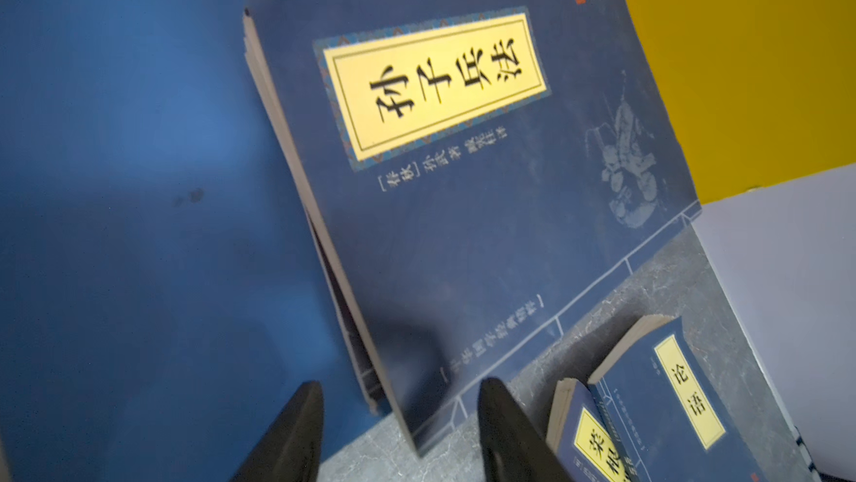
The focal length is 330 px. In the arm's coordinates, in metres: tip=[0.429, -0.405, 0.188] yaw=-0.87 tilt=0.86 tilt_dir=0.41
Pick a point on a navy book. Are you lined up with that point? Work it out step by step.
Navy book: at (478, 205)
Going straight down, the gripper lands at: (383, 399)
Offset right in the image ≈ 0.034 m
Offset up in the image ≈ 0.060 m
Image right, in the arm's axes = (cos(yaw), sin(yaw)) = (cos(-0.87), sin(-0.87)) = (0.645, -0.764)
Image up, in the arm's axes = (-sin(yaw), cos(yaw)) = (0.764, 0.645)
Move = offset right · image right + offset up · image up = 0.034 · (0.645, -0.764) + 0.060 · (0.764, 0.645) = (0.068, 0.013) m
Goal = tip + move = (0.429, -0.405) + (0.068, 0.013) = (0.497, -0.392) m
Distance to move = √(0.068² + 0.013²) = 0.069 m
Lined up (within 0.02 m)? 0.069 ≥ 0.02, so no
